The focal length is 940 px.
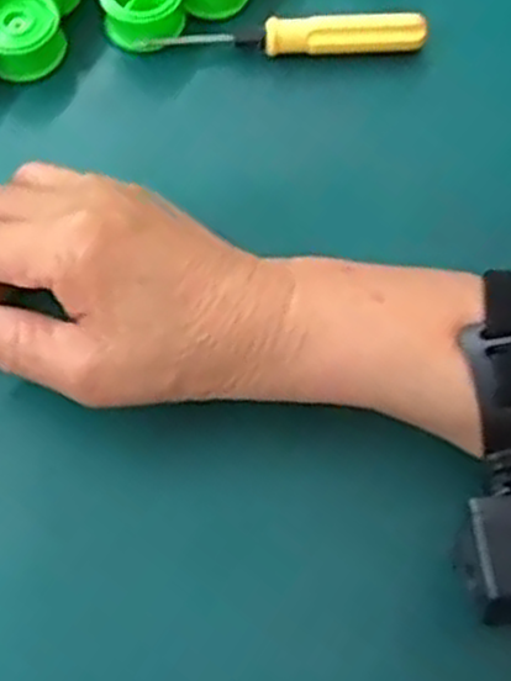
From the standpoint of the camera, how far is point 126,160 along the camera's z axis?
1.258 ft

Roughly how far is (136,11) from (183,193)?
7.7 cm

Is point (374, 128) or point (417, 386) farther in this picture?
point (374, 128)

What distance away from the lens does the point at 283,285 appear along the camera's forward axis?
1.000ft

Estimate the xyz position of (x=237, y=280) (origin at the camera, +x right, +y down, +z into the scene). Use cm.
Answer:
(-0.6, -2.0, 30.2)

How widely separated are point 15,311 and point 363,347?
11.2 cm

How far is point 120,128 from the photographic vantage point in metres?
0.384

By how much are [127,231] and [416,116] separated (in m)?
0.180

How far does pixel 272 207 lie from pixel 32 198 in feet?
0.405

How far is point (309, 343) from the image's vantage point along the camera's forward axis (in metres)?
0.297

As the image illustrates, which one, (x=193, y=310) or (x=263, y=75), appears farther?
(x=263, y=75)

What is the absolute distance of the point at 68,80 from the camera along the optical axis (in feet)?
1.268

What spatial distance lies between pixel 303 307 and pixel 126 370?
59 millimetres

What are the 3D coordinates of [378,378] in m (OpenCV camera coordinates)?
(0.039, 0.012, 0.300)

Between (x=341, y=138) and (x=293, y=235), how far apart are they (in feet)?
0.161

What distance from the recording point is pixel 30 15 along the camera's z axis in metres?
0.376

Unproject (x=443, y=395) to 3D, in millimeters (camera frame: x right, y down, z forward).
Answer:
(59, 17, 298)

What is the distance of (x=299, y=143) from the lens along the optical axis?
405 millimetres

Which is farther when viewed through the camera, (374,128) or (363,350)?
(374,128)

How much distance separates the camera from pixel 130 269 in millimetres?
291

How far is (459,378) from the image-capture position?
0.960 feet
